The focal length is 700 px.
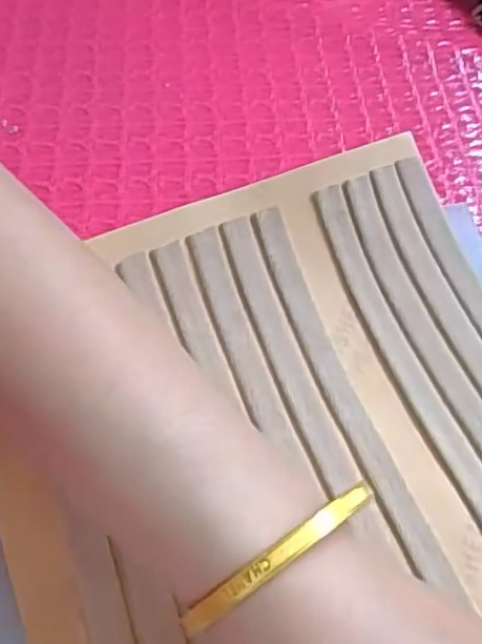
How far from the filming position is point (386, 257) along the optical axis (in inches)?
10.33

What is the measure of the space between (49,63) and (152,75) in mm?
60

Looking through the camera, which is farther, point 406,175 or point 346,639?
point 406,175

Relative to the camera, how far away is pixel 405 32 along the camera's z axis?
412mm

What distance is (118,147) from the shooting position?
0.36 m

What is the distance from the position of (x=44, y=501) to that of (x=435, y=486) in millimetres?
125

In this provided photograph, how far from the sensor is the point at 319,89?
38.4 cm

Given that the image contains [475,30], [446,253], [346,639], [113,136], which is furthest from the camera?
[475,30]

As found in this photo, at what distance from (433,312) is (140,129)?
0.19 metres

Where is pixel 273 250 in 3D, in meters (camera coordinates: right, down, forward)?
(0.012, -0.027, 0.258)

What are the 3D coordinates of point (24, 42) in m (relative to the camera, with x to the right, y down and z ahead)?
(-0.127, -0.164, 0.398)

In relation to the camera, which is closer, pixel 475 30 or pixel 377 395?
pixel 377 395

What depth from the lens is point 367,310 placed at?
0.852ft

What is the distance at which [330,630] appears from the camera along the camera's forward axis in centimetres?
14.9

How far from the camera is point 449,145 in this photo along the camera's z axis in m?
0.37

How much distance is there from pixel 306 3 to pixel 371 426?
302 millimetres

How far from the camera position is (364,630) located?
149mm

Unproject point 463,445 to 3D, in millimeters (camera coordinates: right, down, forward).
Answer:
(76, 42, 243)

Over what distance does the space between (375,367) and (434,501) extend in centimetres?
4.9

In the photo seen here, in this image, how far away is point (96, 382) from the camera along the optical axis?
0.550ft

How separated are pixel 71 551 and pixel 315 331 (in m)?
0.11

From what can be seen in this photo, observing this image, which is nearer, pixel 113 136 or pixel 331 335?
pixel 331 335

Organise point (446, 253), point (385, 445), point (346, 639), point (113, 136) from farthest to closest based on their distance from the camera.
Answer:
point (113, 136) → point (446, 253) → point (385, 445) → point (346, 639)
